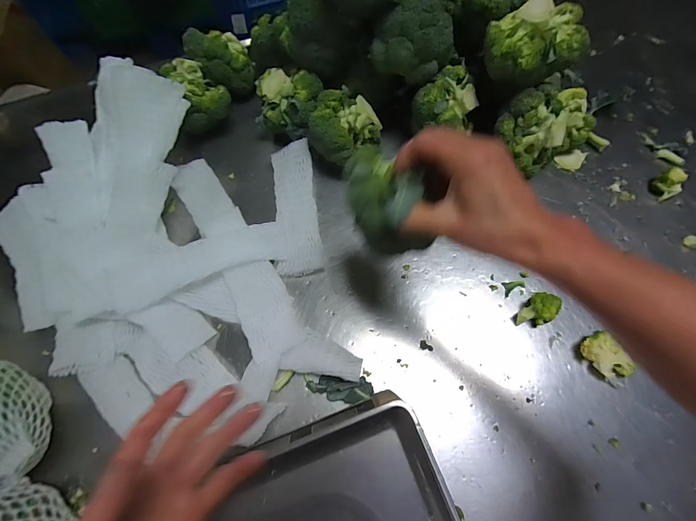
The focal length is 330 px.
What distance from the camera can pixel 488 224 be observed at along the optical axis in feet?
0.765

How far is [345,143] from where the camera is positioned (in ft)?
1.666

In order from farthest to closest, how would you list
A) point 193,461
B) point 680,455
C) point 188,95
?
point 188,95 > point 680,455 > point 193,461

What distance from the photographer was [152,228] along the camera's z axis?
49.2 cm

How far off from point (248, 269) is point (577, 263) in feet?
1.303

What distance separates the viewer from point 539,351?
448mm

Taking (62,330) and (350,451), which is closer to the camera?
(350,451)

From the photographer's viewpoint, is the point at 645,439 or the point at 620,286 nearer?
the point at 620,286

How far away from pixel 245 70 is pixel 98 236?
38.0 cm

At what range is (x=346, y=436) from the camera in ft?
1.054

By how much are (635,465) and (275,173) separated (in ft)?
2.088

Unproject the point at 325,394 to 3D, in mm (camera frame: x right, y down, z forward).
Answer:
(-30, 178, 435)

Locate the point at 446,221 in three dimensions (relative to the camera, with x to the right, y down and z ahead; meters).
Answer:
(0.073, -0.029, 0.243)

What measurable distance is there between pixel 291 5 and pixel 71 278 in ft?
1.584

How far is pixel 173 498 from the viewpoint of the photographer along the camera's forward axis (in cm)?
22.4

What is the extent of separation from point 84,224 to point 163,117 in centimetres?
19.7

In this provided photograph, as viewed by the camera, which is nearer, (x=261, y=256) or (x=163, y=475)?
(x=163, y=475)

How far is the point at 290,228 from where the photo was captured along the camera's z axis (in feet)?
1.726

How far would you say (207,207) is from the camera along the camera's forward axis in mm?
539

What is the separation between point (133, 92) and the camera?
511 mm

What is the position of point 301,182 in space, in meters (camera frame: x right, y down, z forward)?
(-0.079, -0.131, 0.554)

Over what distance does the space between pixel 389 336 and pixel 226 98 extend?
0.483m

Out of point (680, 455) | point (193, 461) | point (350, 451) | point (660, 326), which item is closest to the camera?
point (660, 326)
